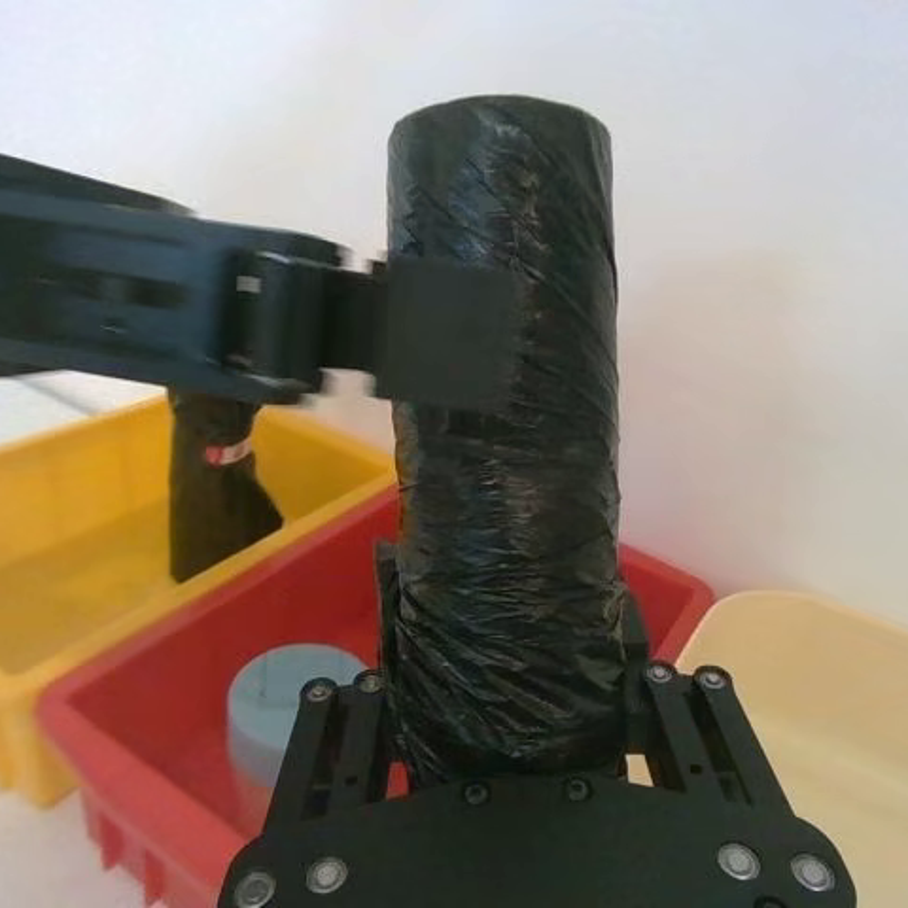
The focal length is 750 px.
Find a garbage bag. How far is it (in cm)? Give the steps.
Location: (220, 509)
Edge pixels: (169, 486), (260, 486)
Size in the image = 260 − 169 = 91 px
Real size ≈ 4.6 cm
Distance from the camera = focal length × real size / size in the image = 750 × 4.6 / 91 = 37.9 cm
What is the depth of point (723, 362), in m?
0.351
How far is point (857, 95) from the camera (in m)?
0.286
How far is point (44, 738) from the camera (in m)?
0.246
